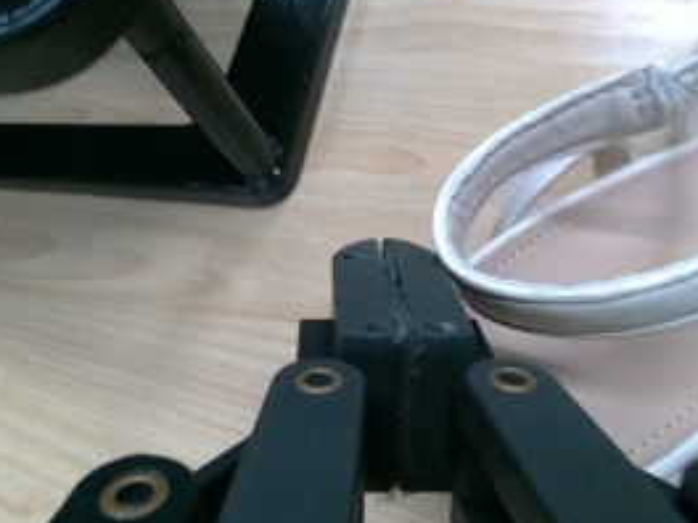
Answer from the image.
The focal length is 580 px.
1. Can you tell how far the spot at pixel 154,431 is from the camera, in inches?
7.5 in
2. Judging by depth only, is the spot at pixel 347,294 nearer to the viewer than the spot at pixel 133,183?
yep
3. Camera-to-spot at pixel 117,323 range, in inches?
8.4 in
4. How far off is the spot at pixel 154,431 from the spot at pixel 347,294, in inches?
5.0 in
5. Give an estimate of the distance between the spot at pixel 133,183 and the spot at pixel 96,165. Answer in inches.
0.9 in
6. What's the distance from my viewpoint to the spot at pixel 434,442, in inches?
3.3 in
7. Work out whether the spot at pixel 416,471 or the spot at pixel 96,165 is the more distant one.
the spot at pixel 96,165
